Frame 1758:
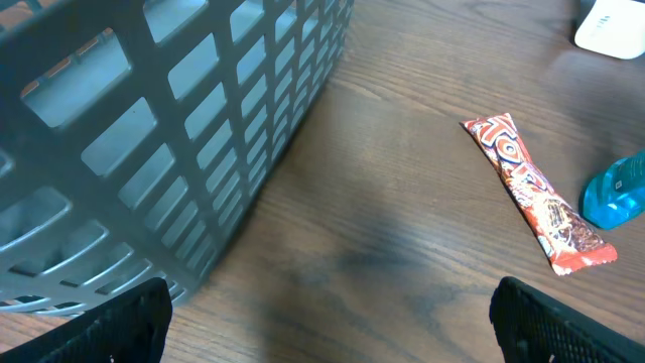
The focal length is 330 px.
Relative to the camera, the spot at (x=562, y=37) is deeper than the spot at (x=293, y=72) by 0.233m.
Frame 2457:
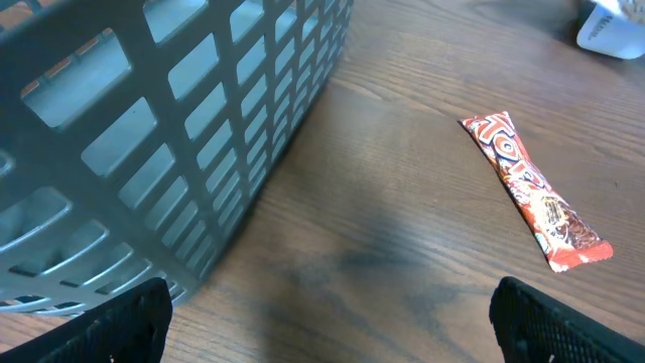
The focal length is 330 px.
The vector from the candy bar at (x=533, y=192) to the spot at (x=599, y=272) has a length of 0.084m.
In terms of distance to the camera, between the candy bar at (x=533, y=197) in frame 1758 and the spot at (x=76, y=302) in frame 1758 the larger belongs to the candy bar at (x=533, y=197) in frame 1758.
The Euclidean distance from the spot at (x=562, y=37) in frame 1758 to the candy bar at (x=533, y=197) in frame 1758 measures 0.314m.
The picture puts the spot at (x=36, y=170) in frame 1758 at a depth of 0.085m.
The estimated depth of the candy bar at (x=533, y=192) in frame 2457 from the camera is 0.298m.
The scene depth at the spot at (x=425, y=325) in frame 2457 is 0.250m.
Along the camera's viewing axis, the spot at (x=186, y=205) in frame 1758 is 0.170m out.
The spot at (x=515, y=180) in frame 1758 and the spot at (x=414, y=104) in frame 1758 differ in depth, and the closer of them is the spot at (x=515, y=180) in frame 1758.
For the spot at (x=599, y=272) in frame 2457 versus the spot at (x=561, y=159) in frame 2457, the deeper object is the spot at (x=561, y=159) in frame 2457.
